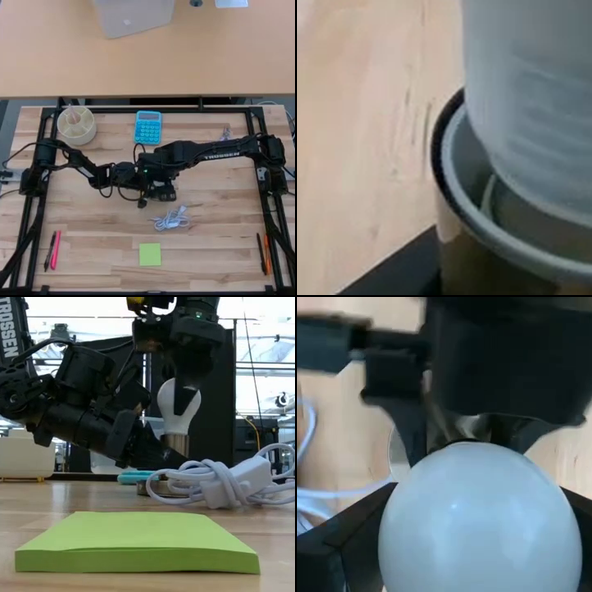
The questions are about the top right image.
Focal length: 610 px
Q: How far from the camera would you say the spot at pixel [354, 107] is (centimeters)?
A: From where the picture was taken, the spot at pixel [354, 107] is about 21.0 cm away.
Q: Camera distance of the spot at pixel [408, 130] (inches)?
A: The spot at pixel [408, 130] appears at a camera distance of 7.9 in.
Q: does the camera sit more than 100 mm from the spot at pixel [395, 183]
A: yes
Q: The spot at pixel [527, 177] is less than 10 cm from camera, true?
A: yes
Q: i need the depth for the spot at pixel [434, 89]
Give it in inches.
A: Along the camera's viewing axis, the spot at pixel [434, 89] is 8.6 in out.
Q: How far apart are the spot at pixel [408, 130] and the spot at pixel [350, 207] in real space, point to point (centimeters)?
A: The 3D distance between the spot at pixel [408, 130] and the spot at pixel [350, 207] comes to 3.7 cm.
